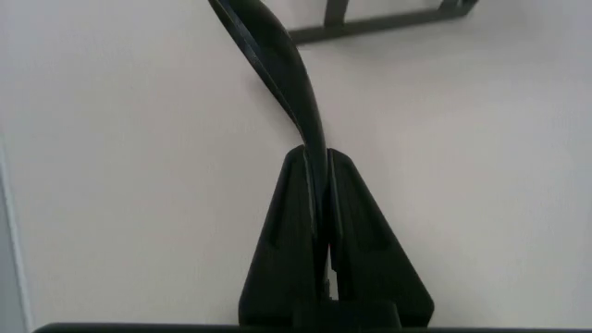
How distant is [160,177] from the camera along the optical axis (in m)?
0.161

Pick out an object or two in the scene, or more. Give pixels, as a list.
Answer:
- black spoon (281, 83)

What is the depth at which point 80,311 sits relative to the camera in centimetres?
13.4

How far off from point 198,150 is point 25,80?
0.101m

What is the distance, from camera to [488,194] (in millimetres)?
196

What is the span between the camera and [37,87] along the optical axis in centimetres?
16.4

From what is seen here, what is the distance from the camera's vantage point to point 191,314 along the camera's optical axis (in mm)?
143

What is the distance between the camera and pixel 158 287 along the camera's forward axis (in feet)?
0.472

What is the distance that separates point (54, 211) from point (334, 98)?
16.9cm

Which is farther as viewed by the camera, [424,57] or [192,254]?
[424,57]

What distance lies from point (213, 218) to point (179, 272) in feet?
0.100

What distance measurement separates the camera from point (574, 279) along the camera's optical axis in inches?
7.42

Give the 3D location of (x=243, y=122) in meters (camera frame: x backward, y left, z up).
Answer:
(-0.182, 0.031, 0.026)

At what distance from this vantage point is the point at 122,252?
0.146 meters

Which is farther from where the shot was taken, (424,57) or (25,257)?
(424,57)

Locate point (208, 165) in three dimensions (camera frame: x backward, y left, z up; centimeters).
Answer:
(-16.9, 4.8, 0.0)

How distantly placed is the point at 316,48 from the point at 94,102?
0.144m
